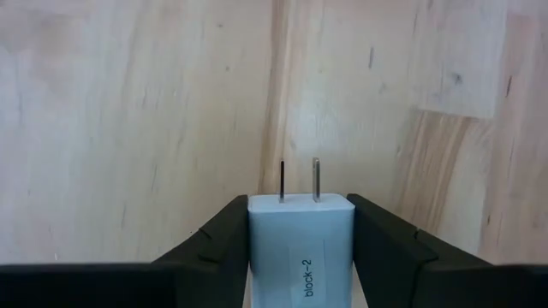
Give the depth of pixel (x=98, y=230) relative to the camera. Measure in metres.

~0.106 metres

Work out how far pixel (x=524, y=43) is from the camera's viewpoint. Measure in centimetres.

~11.6 centimetres

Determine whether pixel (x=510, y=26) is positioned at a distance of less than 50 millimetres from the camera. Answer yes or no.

No

